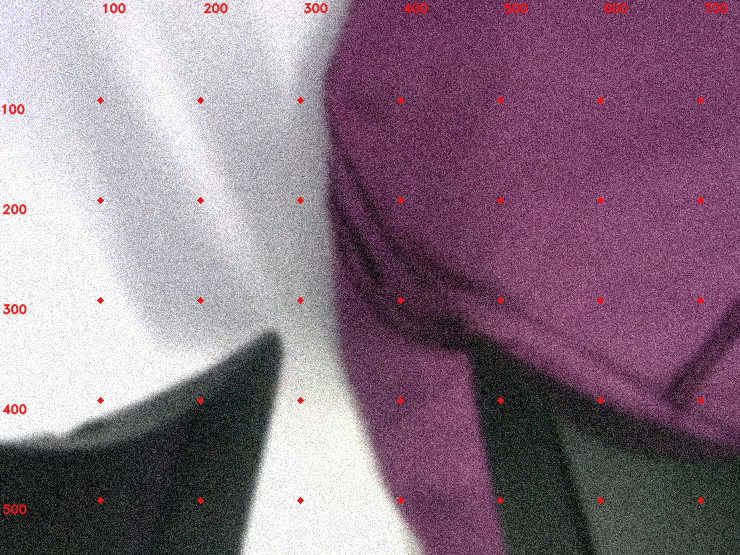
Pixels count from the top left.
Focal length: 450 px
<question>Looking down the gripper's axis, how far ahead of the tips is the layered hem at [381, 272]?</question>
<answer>about 2.1 centimeters</answer>
